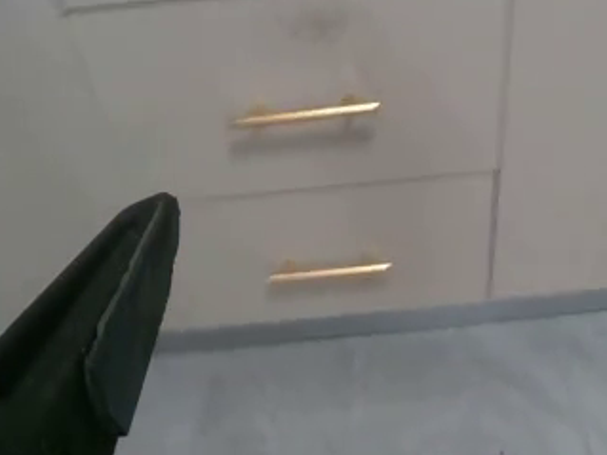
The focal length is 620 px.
What's the depth to the spot at pixel (176, 29)? In millimeters, please.
Answer: ~593 mm
Please identify which of the spot at pixel (594, 324) and the spot at pixel (550, 111) is nearest the camera.
Answer: the spot at pixel (550, 111)
How far does the camera sit from the spot at pixel (444, 61)? In millimeters, please.
Answer: ~614 mm
For this image, determine the depth of the spot at pixel (109, 130). In millimeters, please.
Answer: ~666 mm
How far does the spot at pixel (252, 358) lie from the point of view of this shot? In millimeters, please.
Answer: ~942 mm
Estimate the camera's range to the spot at pixel (495, 158). In millimeters, please.
Answer: ~698 mm
So how far is the spot at pixel (495, 158) from the spot at pixel (252, 358)? In millimeters, please.
Answer: ~471 mm
